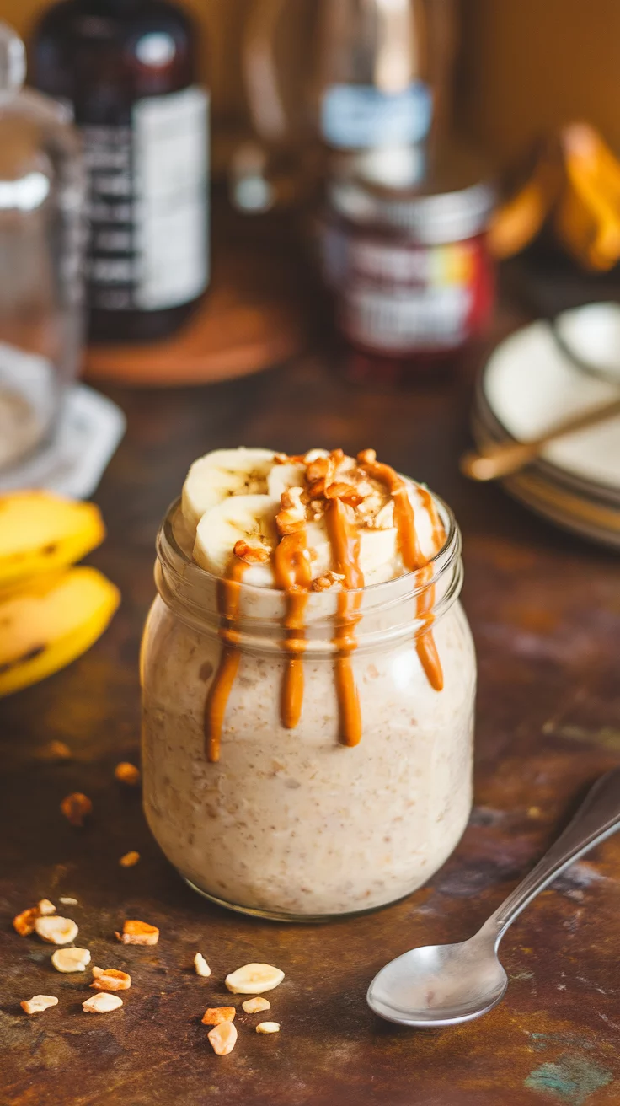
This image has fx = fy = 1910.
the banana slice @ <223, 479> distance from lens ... 48.4cm
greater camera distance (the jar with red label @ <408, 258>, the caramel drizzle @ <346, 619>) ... the jar with red label
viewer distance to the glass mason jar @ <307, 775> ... 46.1cm
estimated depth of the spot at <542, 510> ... 67.0cm
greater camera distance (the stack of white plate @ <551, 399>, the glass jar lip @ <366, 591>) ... the stack of white plate
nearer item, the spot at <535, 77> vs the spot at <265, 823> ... the spot at <265, 823>
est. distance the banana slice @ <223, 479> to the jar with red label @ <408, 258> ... 29.9cm
